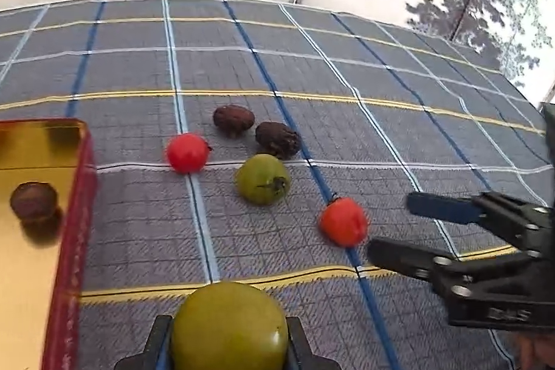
**Question:** Could you tell me whether the smooth round green fruit at pixel 262,181 would fit into a gap 2 centimetres wide?
**Answer:** No

**Question:** Give me the depth of the yellow-green fruit at pixel 228,345. Roughly is fine.
**Answer:** The distance from the camera to the yellow-green fruit at pixel 228,345 is 10 centimetres.

**Question:** camera to the smooth round green fruit at pixel 262,181 distance pls
Roughly is fine.
**Answer:** By my estimate, the smooth round green fruit at pixel 262,181 is 25 centimetres from the camera.

